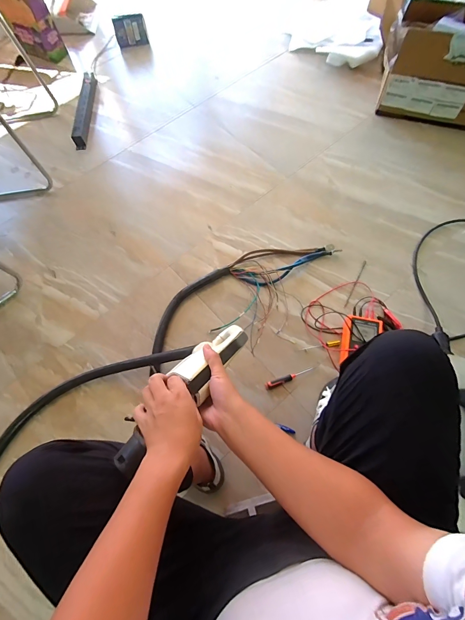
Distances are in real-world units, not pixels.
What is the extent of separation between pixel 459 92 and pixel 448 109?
0.236ft

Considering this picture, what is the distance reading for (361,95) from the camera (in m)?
1.503

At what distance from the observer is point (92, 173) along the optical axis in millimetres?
1364

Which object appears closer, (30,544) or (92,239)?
(30,544)

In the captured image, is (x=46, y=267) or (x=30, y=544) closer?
(x=30, y=544)

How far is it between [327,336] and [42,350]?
0.932 meters

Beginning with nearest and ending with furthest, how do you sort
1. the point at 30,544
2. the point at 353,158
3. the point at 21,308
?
the point at 30,544 → the point at 21,308 → the point at 353,158

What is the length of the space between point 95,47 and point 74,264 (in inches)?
67.59

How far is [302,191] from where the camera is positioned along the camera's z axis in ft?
3.984

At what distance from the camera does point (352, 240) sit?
114.2cm

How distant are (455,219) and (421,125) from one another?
0.545m

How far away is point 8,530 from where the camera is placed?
15.90 inches

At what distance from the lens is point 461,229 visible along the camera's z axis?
3.794 feet

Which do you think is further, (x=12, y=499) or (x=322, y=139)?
(x=322, y=139)

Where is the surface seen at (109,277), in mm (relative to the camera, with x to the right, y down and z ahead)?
(-444, -117, 1116)

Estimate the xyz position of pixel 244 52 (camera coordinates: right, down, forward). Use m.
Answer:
(0.064, -1.400, 1.688)

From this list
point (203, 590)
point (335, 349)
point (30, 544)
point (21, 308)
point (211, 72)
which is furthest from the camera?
point (211, 72)

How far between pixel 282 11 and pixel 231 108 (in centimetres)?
79.2

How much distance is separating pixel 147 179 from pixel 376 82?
1.221 m

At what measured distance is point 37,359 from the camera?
101.1 cm

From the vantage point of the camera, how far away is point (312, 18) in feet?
5.613

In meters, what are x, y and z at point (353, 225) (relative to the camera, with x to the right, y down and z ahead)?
(0.450, -0.315, 1.155)

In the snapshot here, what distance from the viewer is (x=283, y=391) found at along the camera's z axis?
0.943 meters
